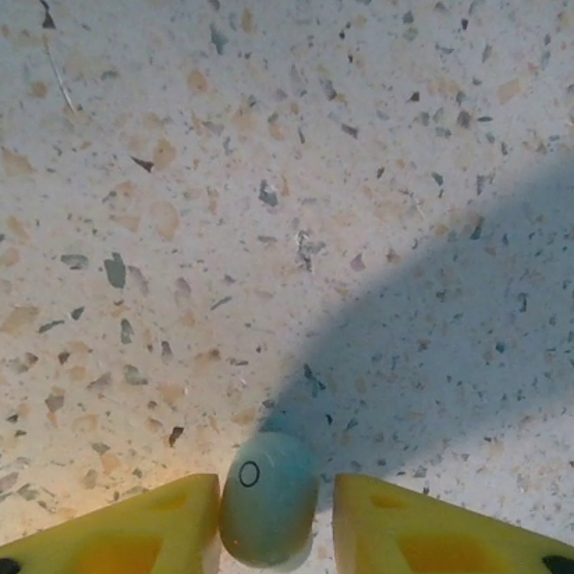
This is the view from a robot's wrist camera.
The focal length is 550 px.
The z-distance from the camera to the teal earbud at pixel (268,500) is 0.09 m.
The estimated distance from the tabletop at pixel (241,169) to the teal earbud at pixel (268,500) is 0.05 m.
